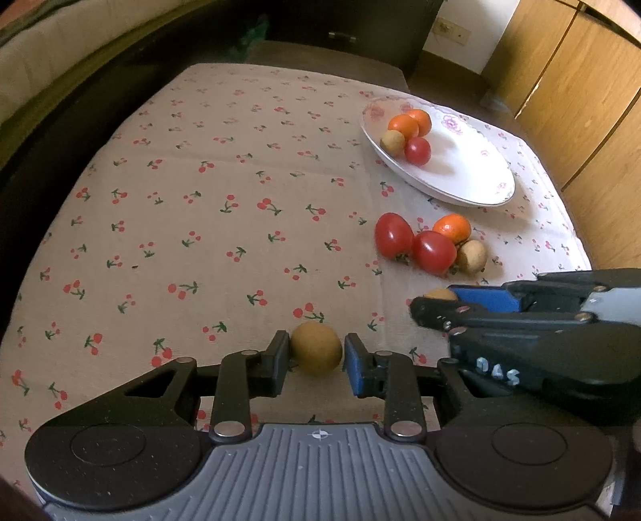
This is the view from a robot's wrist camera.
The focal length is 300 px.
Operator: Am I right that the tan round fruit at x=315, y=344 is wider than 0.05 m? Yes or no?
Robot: No
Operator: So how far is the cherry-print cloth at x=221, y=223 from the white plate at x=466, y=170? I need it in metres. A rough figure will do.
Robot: 0.27 m
